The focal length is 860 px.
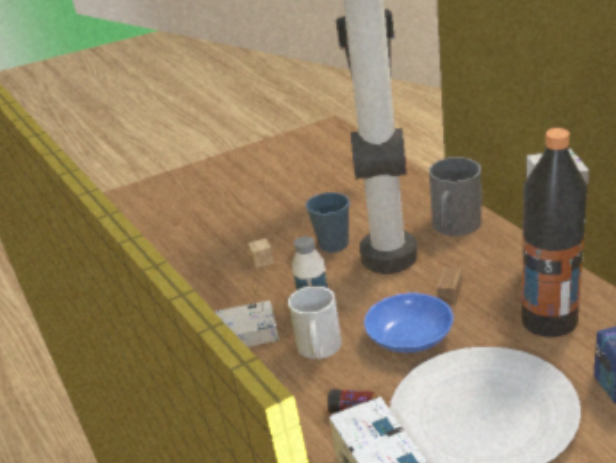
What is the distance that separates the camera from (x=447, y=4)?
199.9 centimetres

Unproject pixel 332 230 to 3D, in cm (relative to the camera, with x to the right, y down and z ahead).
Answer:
(4.1, -0.1, 149.4)

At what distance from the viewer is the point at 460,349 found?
4.007 ft

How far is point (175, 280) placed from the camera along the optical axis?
69.8cm

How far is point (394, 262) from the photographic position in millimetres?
1429

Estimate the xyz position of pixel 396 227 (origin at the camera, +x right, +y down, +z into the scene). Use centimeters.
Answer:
(14.3, -0.8, 142.3)

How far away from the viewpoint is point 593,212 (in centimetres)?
177.7

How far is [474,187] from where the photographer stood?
148.0 cm

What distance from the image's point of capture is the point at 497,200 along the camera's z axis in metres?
2.084

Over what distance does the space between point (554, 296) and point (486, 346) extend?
5.00 inches

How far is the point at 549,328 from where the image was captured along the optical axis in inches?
48.74

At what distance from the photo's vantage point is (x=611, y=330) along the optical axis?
111.6 cm

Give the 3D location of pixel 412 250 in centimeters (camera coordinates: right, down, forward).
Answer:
(17.2, 3.0, 144.0)
